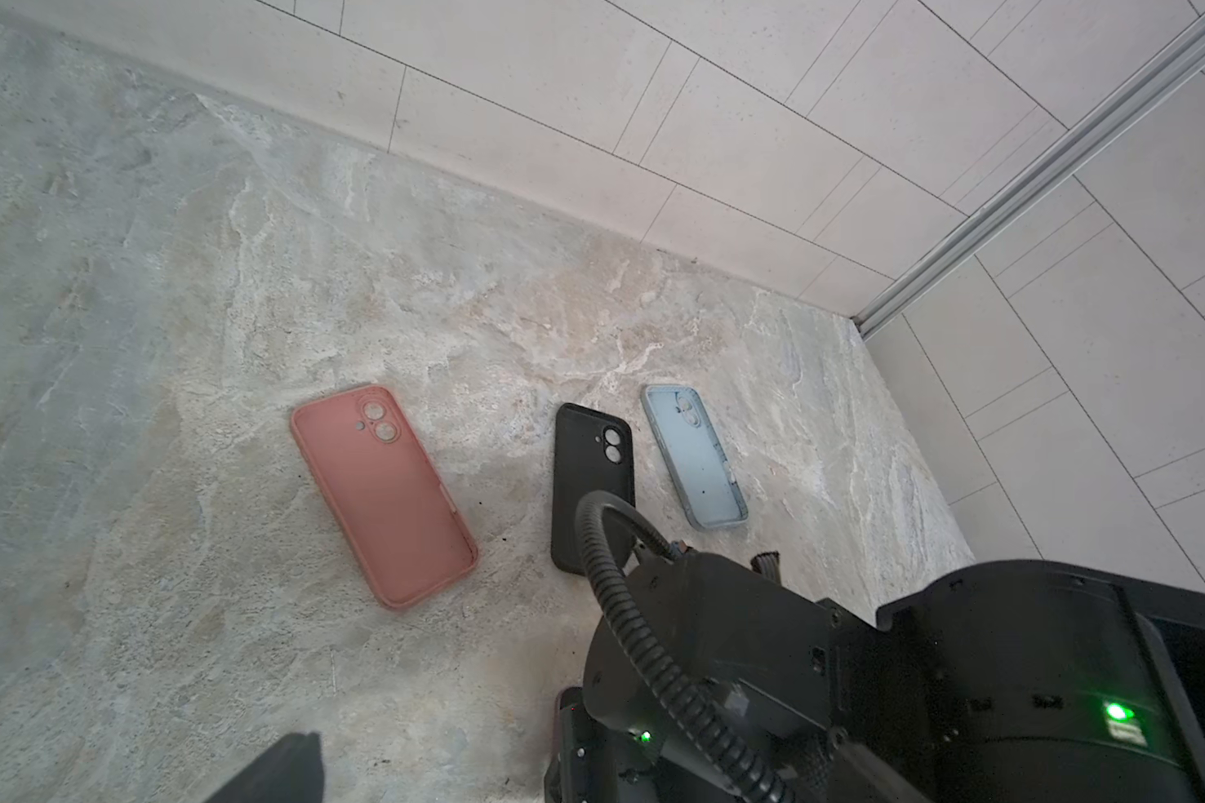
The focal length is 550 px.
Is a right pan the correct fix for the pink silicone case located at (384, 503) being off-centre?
no
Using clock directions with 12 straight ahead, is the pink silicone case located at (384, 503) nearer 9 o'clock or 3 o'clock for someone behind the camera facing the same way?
9 o'clock
